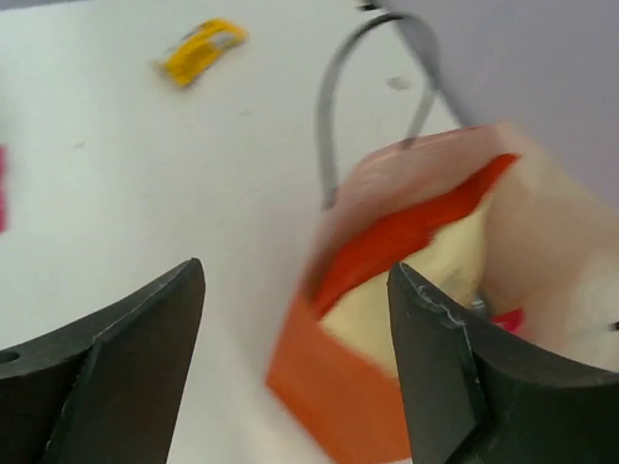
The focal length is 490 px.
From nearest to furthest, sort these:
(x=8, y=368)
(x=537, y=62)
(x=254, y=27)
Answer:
(x=8, y=368), (x=537, y=62), (x=254, y=27)

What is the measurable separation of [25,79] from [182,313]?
24.51 inches

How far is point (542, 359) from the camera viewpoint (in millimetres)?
77

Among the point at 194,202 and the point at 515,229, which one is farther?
the point at 194,202

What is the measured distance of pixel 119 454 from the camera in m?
0.089

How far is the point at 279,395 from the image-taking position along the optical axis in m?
0.465

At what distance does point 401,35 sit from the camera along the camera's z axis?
2.479 ft

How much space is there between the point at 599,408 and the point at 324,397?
0.317 metres

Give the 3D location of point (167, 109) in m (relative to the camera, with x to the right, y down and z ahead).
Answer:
(-0.183, -0.158, 0.623)

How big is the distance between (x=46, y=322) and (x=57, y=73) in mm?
332

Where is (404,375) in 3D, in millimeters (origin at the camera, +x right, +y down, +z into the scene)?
(25, 38, 128)

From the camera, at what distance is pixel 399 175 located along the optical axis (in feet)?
1.125

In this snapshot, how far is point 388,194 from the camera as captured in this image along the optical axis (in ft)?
1.161

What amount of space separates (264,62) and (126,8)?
0.217m

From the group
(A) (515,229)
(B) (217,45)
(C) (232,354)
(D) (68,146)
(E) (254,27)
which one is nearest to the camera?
(A) (515,229)

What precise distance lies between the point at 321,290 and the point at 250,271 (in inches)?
10.12

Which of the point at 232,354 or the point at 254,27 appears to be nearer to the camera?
the point at 232,354

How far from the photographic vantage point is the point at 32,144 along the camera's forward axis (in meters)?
0.571

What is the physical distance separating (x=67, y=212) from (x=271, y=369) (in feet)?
0.964

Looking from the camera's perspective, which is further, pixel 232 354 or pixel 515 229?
pixel 232 354

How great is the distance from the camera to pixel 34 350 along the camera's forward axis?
0.081 metres

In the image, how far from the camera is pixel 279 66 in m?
0.687

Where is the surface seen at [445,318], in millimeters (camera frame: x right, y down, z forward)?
(28, 18, 98)
